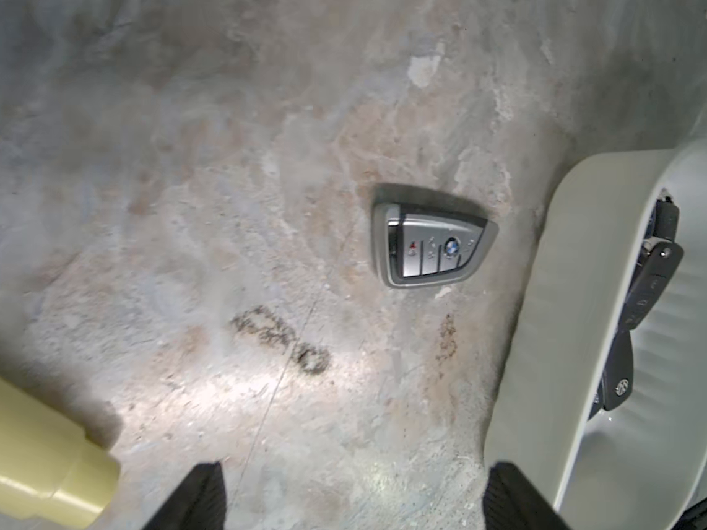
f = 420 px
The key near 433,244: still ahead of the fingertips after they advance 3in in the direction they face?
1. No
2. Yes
2
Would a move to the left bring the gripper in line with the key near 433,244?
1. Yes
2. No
2
